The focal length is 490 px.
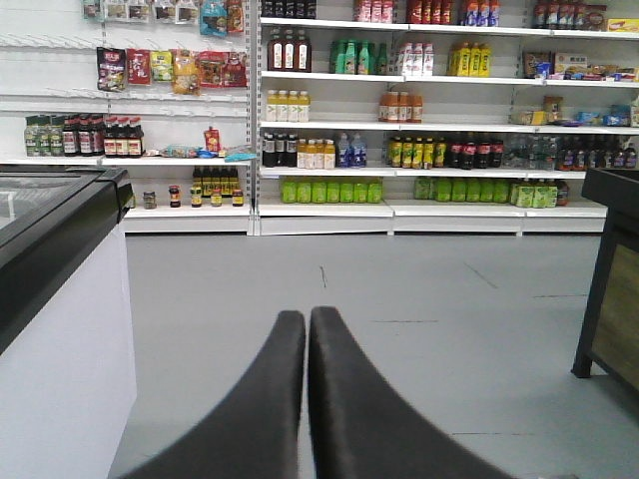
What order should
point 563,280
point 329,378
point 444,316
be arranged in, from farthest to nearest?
point 563,280
point 444,316
point 329,378

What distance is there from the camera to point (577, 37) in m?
3.214

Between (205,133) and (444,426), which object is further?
(205,133)

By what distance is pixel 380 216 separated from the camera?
10.391ft

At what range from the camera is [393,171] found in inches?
125.98

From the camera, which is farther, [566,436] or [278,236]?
[278,236]

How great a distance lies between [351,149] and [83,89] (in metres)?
1.722

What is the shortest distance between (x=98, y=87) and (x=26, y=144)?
0.540m

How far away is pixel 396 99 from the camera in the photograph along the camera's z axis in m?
3.196

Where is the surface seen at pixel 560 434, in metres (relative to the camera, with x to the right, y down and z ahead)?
(0.745, 0.634, 1.476)

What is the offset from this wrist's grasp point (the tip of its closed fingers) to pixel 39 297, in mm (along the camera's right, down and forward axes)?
(-305, 58, 445)

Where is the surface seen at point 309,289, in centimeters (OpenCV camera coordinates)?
(0.4, 33.5, 237.0)

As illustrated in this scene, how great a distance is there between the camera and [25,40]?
2962 mm

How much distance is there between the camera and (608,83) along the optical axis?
10.286ft

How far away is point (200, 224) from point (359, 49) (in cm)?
145.3

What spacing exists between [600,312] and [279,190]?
2.165m

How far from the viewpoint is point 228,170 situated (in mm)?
3290

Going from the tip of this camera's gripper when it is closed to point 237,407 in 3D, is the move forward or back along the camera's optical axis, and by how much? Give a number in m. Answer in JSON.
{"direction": "back", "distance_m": 0.044}

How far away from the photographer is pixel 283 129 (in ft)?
10.622

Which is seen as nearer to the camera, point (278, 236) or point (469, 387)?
point (469, 387)

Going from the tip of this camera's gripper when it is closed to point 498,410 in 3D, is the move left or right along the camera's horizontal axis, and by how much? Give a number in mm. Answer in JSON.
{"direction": "right", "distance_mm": 598}

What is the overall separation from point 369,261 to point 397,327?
73.2 centimetres

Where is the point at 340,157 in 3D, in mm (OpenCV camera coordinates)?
(212, -409, 3201)

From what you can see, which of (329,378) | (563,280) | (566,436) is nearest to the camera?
(329,378)

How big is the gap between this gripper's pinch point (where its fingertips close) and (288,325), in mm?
15

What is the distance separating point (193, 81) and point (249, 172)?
26.60 inches

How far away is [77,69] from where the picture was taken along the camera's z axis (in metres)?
3.070
